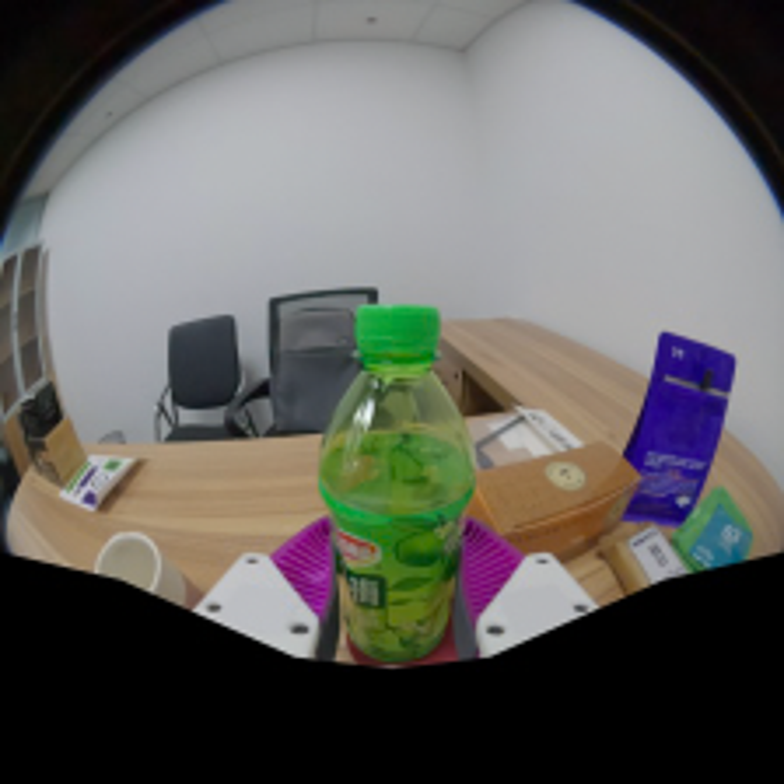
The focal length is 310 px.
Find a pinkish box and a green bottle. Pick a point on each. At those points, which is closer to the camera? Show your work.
Pinkish box: pixel (554, 491), depth ≈ 18.6 cm
Green bottle: pixel (393, 491), depth ≈ 8.3 cm
Comparison: 8.3 < 18.6
Answer: green bottle
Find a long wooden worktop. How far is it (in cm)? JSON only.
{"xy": [211, 502], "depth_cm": 28.6}
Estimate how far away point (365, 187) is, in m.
1.196
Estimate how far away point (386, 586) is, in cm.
9.3
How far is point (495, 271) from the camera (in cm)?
137.9
